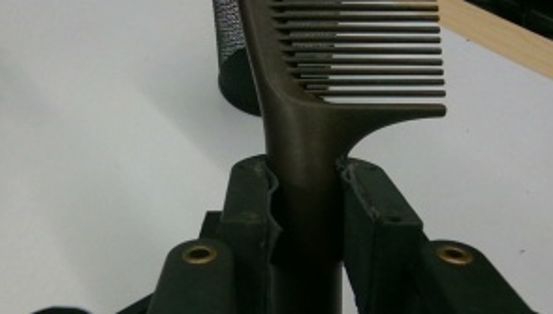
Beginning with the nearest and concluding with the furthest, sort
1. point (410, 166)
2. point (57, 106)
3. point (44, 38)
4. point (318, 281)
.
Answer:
point (318, 281), point (410, 166), point (57, 106), point (44, 38)

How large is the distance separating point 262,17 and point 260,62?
11mm

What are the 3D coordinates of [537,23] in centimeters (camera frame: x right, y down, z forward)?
(94.9, -48.6, 150.5)

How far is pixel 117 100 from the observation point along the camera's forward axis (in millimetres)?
295

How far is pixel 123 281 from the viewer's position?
0.671 feet

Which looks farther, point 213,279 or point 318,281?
point 318,281

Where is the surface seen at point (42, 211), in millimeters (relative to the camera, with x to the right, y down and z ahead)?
(-134, 31, 230)

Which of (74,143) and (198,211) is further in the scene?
(74,143)

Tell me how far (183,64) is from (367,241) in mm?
280

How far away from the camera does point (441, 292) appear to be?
6.1cm

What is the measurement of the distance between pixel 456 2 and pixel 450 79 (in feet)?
0.544

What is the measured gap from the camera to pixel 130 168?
9.97 inches

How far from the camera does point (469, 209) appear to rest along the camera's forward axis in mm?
240

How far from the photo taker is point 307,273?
0.092 meters

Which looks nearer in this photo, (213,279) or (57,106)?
(213,279)

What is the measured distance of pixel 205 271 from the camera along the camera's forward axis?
0.064m

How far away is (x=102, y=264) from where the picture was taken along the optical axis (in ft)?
0.690

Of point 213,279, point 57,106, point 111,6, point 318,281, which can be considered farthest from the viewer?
point 111,6

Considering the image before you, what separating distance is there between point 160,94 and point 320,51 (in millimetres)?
224

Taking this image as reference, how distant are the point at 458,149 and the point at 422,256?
8.89 inches

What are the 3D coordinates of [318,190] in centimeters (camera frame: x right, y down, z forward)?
(1.0, 0.8, 9.4)

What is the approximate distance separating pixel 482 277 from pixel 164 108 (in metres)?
0.259

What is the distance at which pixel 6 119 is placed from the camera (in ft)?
0.914
